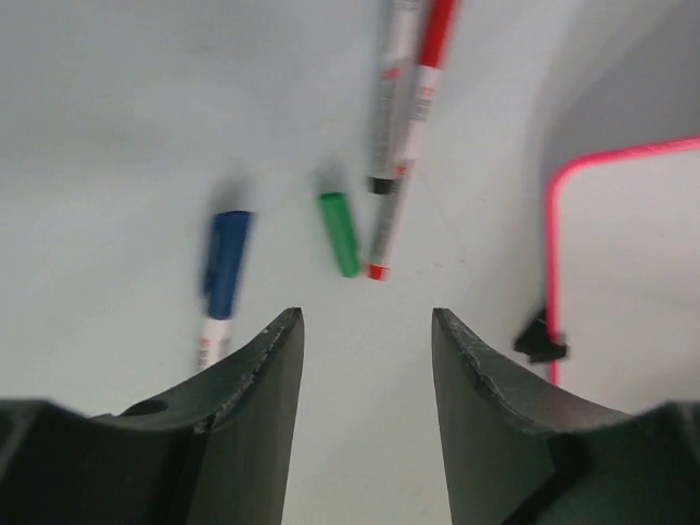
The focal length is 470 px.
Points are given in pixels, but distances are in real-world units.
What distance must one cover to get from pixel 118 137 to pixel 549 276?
0.896 ft

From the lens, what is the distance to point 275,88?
0.174m

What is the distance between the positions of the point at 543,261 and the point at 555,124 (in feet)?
0.340

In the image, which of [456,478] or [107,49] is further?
[107,49]

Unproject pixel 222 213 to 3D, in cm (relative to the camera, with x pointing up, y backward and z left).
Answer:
(1.8, -17.5, 4.6)

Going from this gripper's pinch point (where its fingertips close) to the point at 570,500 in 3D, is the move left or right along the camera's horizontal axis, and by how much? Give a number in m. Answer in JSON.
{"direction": "right", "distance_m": 0.020}

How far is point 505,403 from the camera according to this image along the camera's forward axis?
0.247 ft

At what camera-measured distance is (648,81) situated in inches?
14.36

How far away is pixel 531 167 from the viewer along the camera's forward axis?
299 mm

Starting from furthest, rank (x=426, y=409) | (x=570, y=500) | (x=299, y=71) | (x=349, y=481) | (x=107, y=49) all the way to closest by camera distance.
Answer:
(x=426, y=409) → (x=349, y=481) → (x=299, y=71) → (x=107, y=49) → (x=570, y=500)

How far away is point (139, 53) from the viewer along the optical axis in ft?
0.472

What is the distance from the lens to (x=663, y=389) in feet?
1.210

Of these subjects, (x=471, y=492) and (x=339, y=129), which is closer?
(x=471, y=492)

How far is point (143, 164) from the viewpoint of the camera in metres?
0.155

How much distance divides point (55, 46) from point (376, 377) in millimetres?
209

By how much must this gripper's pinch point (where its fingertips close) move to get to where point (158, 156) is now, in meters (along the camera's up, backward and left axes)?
(0.054, -0.008, 0.069)

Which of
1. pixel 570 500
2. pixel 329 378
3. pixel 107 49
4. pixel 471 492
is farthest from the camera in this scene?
pixel 329 378

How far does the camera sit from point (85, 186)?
14.7cm

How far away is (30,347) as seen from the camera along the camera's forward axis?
0.499 feet

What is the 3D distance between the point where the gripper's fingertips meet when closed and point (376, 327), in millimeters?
107

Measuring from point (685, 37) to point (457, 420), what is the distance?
44.4 cm

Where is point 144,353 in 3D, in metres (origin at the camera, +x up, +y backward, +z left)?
(-0.034, -0.177, 0.075)

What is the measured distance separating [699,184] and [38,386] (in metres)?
0.337

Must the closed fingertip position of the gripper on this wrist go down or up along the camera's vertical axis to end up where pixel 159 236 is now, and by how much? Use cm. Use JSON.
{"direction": "up", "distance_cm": 2.8}

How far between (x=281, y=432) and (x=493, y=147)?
0.213m

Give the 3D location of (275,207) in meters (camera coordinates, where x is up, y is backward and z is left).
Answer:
(0.022, -0.190, 0.030)

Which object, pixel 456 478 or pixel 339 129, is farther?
pixel 339 129
